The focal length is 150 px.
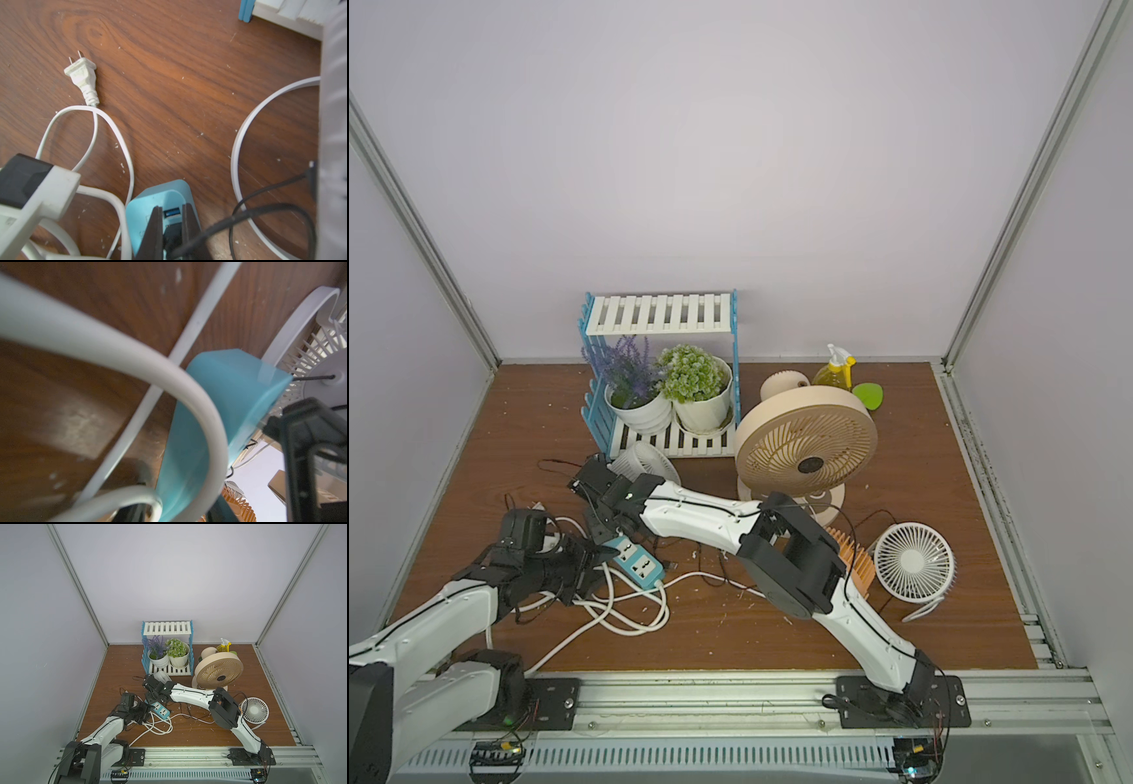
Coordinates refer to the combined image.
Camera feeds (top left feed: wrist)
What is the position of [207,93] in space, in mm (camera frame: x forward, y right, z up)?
(138, 31, 31)

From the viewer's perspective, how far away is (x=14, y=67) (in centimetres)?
18.4

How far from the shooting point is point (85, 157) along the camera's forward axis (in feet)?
0.49

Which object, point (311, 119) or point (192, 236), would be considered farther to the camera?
point (311, 119)

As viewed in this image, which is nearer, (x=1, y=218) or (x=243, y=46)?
(x=1, y=218)

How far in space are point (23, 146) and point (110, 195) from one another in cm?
14.1

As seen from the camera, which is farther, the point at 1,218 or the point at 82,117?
the point at 82,117

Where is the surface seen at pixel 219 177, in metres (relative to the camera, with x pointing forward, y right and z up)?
(0.129, 0.039, -0.038)

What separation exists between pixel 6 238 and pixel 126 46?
0.17 meters

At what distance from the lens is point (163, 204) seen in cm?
9.3

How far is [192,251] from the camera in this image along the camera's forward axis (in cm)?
6.0

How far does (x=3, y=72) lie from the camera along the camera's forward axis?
0.618ft

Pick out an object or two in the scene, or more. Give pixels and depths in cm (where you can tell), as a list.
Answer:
- thin black cable (268, 211)
- black plug (172, 235): 8.1 cm
- loose white two-prong plug (82, 74): 14.5 cm

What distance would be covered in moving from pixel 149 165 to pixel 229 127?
0.08m

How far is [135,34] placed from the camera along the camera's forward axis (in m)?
0.16

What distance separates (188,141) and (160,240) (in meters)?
0.08

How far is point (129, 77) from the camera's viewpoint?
15.3 cm

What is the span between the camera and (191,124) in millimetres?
138
